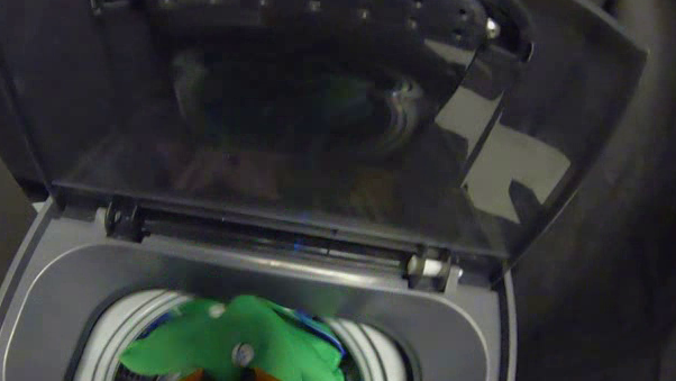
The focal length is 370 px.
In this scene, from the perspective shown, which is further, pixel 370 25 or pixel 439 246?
pixel 439 246

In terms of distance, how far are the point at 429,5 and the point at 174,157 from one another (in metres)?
0.17

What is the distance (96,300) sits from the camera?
0.792 ft

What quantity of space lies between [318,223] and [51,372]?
0.829 ft

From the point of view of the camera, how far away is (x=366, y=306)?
28.6 cm

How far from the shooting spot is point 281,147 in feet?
0.67

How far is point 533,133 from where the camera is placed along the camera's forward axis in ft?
0.63

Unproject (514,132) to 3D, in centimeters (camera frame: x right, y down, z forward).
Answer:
(10.4, -4.0, 19.3)

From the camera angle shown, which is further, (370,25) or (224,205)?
(224,205)

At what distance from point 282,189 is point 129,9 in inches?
5.87

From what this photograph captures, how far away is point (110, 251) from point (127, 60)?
161mm

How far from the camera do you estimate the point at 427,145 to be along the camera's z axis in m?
0.20

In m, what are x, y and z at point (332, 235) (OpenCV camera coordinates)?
(-0.003, 0.036, 0.261)

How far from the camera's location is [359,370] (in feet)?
1.00

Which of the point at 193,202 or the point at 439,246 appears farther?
the point at 439,246

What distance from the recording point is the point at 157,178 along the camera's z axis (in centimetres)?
21.8

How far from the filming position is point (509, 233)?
25.7 cm
